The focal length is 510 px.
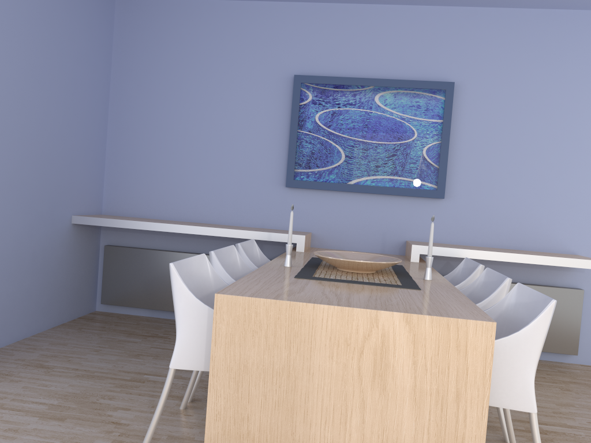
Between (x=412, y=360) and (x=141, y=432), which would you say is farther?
(x=141, y=432)

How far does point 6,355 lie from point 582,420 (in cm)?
339

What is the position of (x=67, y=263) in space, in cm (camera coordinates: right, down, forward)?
(-176, 32, 395)

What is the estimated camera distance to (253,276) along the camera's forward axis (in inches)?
94.3

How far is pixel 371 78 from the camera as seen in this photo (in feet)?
13.2

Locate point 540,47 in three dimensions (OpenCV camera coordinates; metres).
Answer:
(1.88, -1.33, 3.92)

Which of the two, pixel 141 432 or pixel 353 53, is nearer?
pixel 141 432

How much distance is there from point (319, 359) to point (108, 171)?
126 inches

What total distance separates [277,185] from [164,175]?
38.6 inches

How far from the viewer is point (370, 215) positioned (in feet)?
13.5

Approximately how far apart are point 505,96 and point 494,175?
62 cm

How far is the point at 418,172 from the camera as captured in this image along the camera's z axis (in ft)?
13.1

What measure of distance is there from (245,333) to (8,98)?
236 cm

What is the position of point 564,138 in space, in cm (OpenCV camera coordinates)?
(206, -64, 392)

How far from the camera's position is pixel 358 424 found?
184cm

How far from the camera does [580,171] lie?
391 centimetres

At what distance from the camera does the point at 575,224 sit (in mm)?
3923

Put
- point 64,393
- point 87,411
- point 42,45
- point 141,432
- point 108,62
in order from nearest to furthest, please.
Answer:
point 141,432, point 87,411, point 64,393, point 42,45, point 108,62

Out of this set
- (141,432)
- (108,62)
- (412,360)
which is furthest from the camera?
(108,62)

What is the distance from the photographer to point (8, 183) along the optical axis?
3226 mm

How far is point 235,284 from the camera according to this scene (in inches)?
83.4

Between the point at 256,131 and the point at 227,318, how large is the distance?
8.49ft

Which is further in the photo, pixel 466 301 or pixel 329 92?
pixel 329 92
